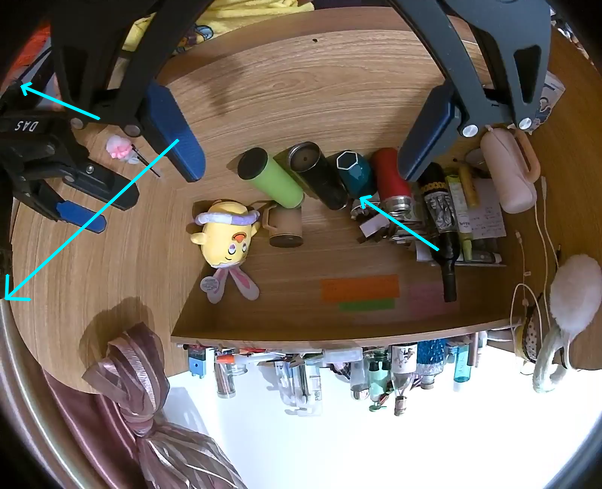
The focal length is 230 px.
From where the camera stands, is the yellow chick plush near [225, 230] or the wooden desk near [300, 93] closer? wooden desk
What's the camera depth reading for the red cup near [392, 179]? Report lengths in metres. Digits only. 0.381
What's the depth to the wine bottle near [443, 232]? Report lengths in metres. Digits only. 0.395
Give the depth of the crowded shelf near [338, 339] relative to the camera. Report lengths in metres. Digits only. 0.377
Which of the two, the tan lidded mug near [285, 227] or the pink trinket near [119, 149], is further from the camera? tan lidded mug
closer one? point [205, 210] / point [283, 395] point [283, 395]
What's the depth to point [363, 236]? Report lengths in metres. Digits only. 0.619
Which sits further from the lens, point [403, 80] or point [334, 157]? point [334, 157]
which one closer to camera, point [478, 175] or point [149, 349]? point [149, 349]
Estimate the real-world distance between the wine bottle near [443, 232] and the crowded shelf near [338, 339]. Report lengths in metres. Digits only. 0.288
